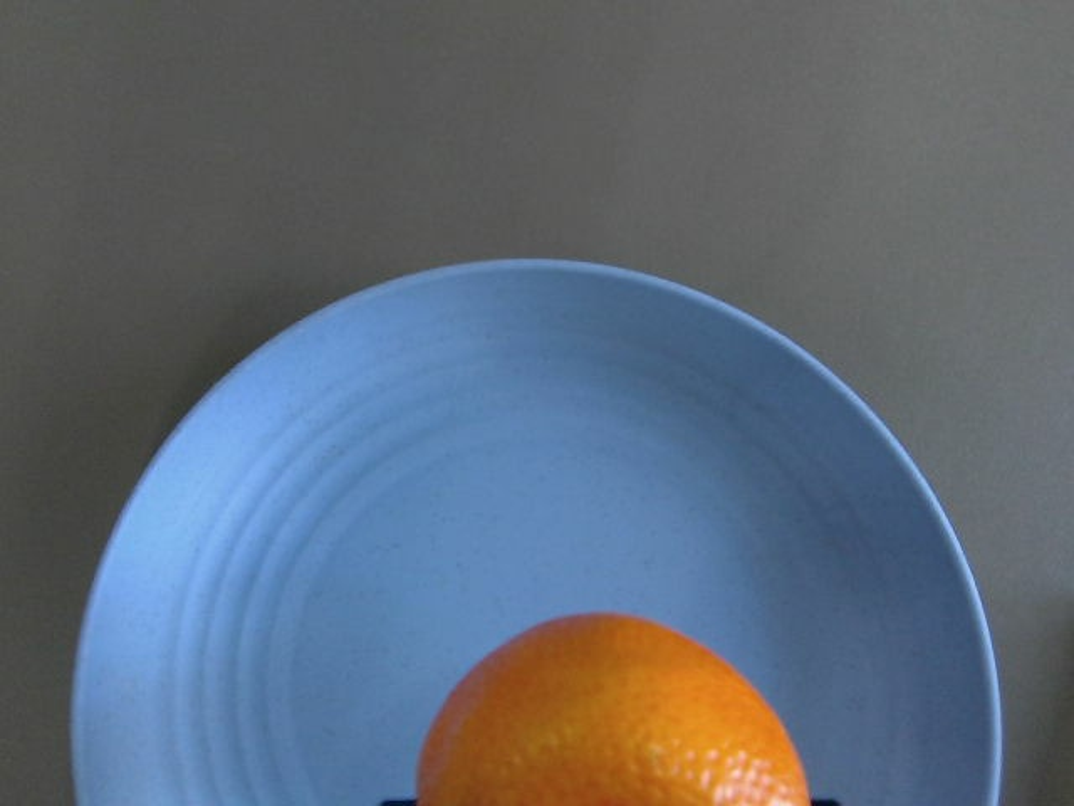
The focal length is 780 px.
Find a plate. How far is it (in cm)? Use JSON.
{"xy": [475, 452], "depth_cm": 21.9}
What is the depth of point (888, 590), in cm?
20.1
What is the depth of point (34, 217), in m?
0.236
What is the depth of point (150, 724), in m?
0.201
